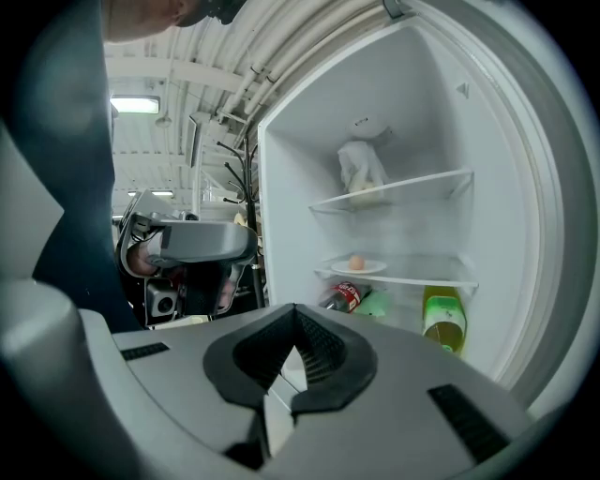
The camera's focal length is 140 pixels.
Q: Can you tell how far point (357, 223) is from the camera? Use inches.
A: 23.7 in
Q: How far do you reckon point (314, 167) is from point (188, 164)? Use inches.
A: 110.8 in
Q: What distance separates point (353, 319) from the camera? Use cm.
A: 8.0 cm
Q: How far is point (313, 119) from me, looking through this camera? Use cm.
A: 31.1 cm
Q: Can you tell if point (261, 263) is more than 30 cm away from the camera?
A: yep
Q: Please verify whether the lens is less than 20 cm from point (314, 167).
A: nope
